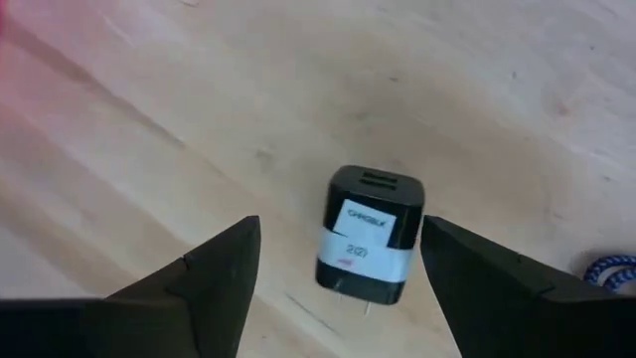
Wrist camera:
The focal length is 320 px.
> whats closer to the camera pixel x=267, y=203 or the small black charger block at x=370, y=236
the small black charger block at x=370, y=236
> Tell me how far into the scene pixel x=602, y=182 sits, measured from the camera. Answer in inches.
4.4 inches
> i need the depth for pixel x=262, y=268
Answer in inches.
6.2 inches
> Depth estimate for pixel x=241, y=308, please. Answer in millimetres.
87 millimetres
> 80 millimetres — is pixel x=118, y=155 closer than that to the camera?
no
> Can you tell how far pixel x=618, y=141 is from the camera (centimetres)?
10.7 centimetres
